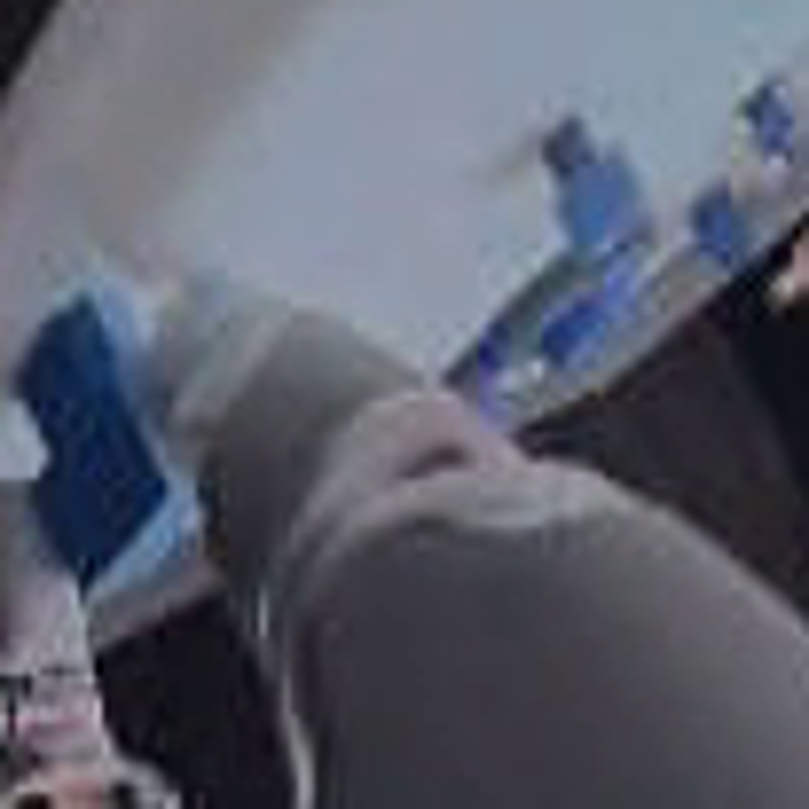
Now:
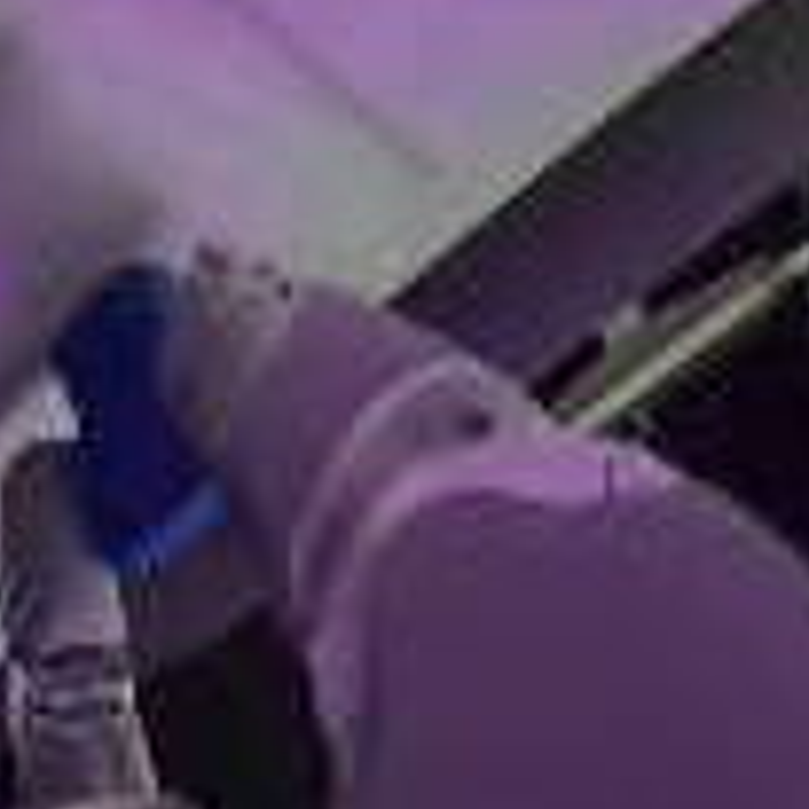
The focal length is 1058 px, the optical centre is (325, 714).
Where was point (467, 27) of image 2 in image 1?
out of view
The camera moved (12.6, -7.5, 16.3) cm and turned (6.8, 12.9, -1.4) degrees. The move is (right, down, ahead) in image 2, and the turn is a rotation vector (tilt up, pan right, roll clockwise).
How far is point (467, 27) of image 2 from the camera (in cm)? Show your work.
In image 1: out of view, so can't triangulate
Estimated depth ≈ 12.6 cm
